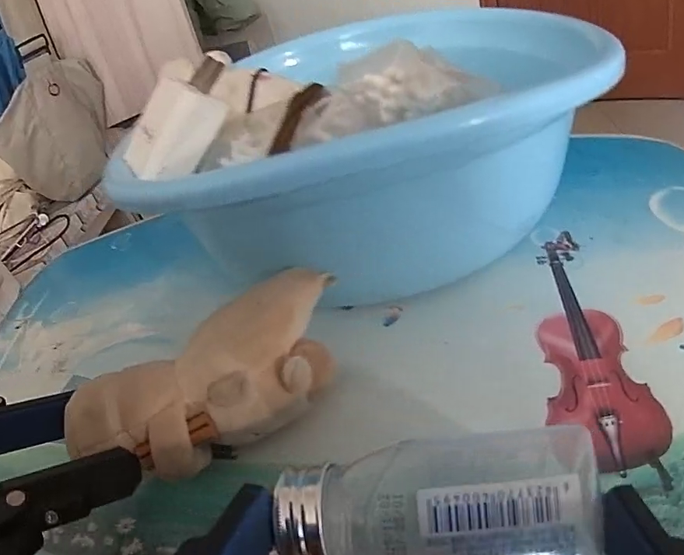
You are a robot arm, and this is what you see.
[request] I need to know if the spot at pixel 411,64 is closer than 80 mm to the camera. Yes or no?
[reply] No
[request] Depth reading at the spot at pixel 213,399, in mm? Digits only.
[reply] 156
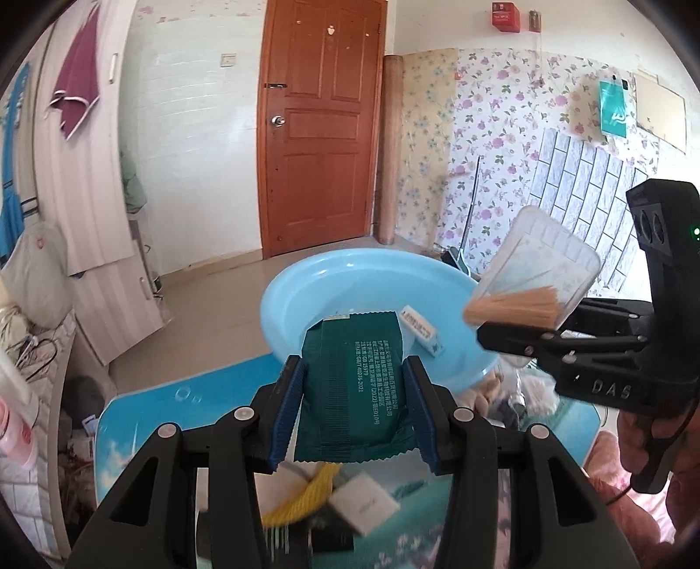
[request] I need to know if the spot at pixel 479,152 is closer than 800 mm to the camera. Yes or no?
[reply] No
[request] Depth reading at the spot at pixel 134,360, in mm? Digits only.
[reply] 903
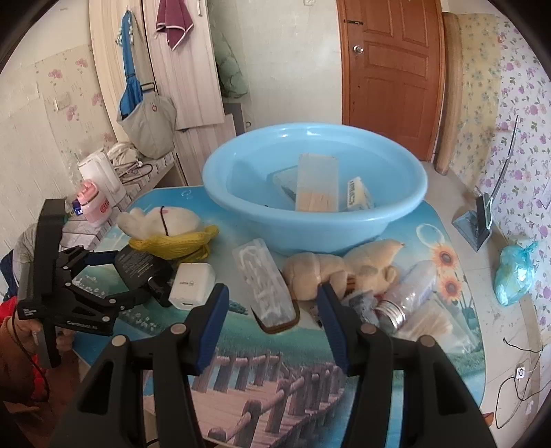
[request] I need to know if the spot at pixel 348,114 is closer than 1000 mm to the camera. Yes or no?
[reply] No
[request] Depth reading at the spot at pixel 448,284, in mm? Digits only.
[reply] 179
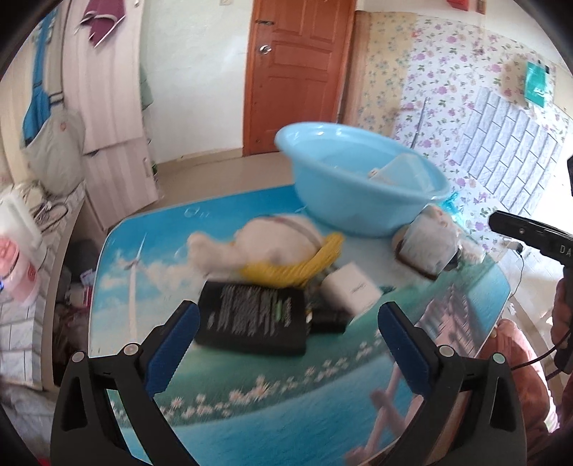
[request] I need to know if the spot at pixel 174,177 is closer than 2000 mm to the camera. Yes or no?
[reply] Yes
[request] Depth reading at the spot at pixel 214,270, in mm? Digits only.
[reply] 148
